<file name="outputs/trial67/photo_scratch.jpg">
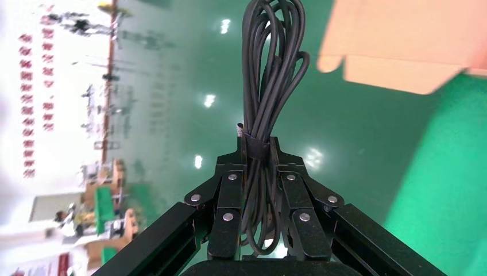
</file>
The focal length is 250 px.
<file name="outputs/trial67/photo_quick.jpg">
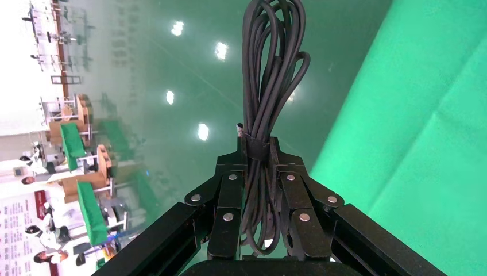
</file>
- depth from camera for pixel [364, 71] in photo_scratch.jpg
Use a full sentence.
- The photo places pixel [364, 71] in photo_scratch.jpg at a depth of 44.4 centimetres.
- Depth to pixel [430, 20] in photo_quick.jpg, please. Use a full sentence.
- The scene depth at pixel [430, 20] in photo_quick.jpg is 30.3 centimetres.
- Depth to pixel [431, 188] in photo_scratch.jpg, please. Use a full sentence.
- The camera is separated from pixel [431, 188] in photo_scratch.jpg by 37.7 centimetres.
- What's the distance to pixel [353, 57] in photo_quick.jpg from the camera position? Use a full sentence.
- The distance between the lens and pixel [353, 57] in photo_quick.jpg is 37.7 centimetres.
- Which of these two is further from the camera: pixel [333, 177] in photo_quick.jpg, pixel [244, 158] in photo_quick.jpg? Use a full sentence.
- Of the two, pixel [333, 177] in photo_quick.jpg and pixel [244, 158] in photo_quick.jpg, the farther is pixel [333, 177] in photo_quick.jpg.
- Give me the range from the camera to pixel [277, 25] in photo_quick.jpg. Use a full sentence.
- Looking through the camera, pixel [277, 25] in photo_quick.jpg is about 13.6 centimetres away.
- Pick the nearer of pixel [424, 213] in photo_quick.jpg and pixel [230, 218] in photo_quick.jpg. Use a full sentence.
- Of pixel [230, 218] in photo_quick.jpg and pixel [424, 213] in photo_quick.jpg, the one nearer the lens is pixel [230, 218] in photo_quick.jpg.
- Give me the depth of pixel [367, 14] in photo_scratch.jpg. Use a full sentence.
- The range from the camera to pixel [367, 14] in photo_scratch.jpg is 43.0 centimetres.
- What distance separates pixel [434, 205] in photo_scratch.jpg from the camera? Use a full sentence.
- Pixel [434, 205] in photo_scratch.jpg is at a depth of 37.5 centimetres.
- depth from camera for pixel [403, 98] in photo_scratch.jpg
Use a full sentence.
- The distance from the camera to pixel [403, 98] in photo_scratch.jpg comes out to 40.1 centimetres.
